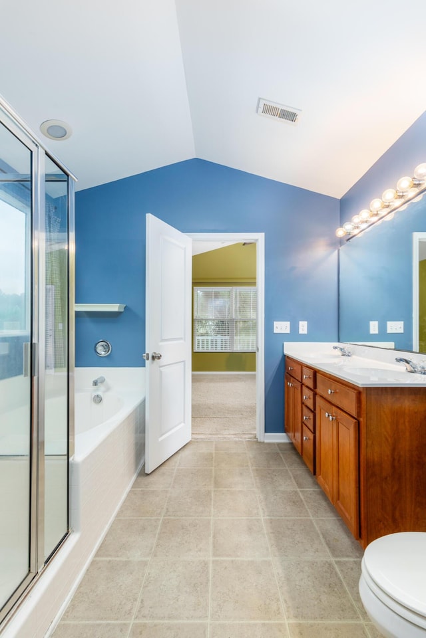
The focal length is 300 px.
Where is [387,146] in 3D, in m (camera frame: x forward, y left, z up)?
(2.12, -1.25, 1.24)

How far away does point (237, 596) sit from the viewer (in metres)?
1.24

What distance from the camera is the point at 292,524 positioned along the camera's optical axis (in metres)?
1.69

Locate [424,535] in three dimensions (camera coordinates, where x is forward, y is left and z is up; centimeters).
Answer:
(94, -67, -69)

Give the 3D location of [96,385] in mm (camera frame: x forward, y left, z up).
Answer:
(2734, 1076, -613)

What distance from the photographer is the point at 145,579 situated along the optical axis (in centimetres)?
132

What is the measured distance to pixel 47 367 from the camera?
1.29m

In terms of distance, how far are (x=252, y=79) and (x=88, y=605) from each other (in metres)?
2.86

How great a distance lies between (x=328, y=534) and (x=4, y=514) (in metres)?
1.56

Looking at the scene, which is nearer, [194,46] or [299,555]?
[299,555]

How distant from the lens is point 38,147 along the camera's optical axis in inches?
45.8

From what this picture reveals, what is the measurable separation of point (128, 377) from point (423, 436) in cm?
229

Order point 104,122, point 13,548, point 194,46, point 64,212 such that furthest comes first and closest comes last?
point 104,122 > point 194,46 > point 64,212 > point 13,548

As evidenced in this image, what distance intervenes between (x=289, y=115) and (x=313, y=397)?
199 cm

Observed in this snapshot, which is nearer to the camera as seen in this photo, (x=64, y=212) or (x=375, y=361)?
(x=64, y=212)

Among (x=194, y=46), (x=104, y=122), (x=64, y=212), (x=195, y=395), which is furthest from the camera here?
(x=195, y=395)

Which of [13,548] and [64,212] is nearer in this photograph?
[13,548]

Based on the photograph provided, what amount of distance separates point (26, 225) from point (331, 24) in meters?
1.68

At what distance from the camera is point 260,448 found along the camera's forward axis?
2703mm

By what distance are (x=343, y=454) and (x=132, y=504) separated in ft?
4.33

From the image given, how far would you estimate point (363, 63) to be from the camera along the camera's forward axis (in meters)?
1.58

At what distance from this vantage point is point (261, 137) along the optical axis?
2361 millimetres

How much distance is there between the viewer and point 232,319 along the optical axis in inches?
256
